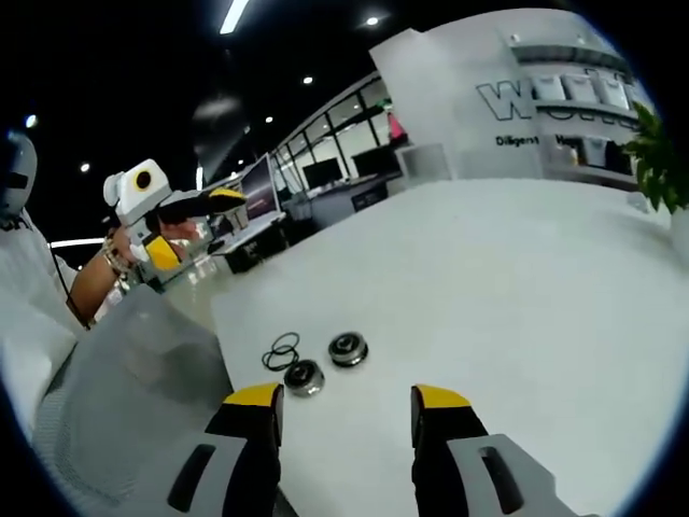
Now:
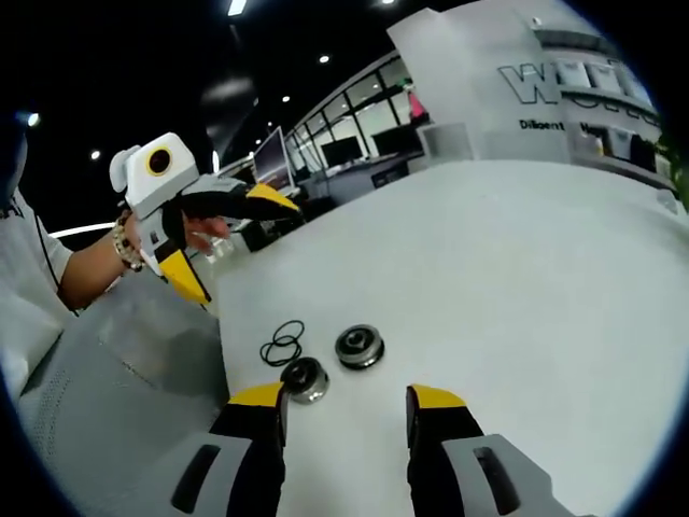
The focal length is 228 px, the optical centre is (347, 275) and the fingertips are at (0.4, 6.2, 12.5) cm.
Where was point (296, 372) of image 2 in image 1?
[298, 371]
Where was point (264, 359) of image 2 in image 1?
[265, 365]
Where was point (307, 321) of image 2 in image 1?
[301, 332]
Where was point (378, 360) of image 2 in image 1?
[363, 359]
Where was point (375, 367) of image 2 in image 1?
[361, 365]
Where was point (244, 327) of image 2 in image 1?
[243, 341]
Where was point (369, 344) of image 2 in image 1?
[356, 346]
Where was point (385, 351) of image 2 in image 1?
[369, 352]
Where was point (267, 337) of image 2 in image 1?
[267, 347]
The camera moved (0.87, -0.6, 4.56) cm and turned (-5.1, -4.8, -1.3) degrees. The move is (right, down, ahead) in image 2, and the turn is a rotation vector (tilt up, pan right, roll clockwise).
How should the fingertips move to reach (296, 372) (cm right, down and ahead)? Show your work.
Same point in image 1: (298, 371)
Lens distortion: small
Without the rotation = (298, 371) rotated by (5.1, 4.8, 1.3) degrees = (317, 346)
Disparity in y = 346 - 372 = -26 px
Pixels from centre = 346 - 275 = 71 px
Depth = (focal length * move down - pixels from centre * move ahead) / disparity = (228 * (-0.6) - 71 * 4.56) / (-26) = (-136.8 - 323.76) / (-26) = -460.56 / (-26) = 17.7 cm
Right of the camera ≈ -4.3 cm
Down from the camera ≈ 8.1 cm
From the fingertips = (right, down, depth) - fingertips = (-4.3, 8.1, 17.7) - (0.4, 6.2, 12.5) = (-4.7, 1.9, 5.2) cm
Between the fingers? no
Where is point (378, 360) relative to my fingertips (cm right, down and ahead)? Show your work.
Same point in image 1: (363, 359)
Lens distortion: small
Without the rotation = (363, 359) rotated by (5.1, 4.8, 1.3) degrees = (380, 338)
Disparity in y = 338 - 360 = -22 px
Pixels from centre = 338 - 275 = 63 px
Depth = (focal length * move down - pixels from centre * move ahead) / disparity = (228 * (-0.6) - 63 * 4.56) / (-22) = (-136.8 - 287.28) / (-22) = -424.08 / (-22) = 19.3 cm
Right of the camera ≈ 2.8 cm
Down from the camera ≈ 7.6 cm
From the fingertips = (right, down, depth) - fingertips = (2.8, 7.6, 19.3) - (0.4, 6.2, 12.5) = (2.4, 1.4, 6.8) cm
Between the fingers? no
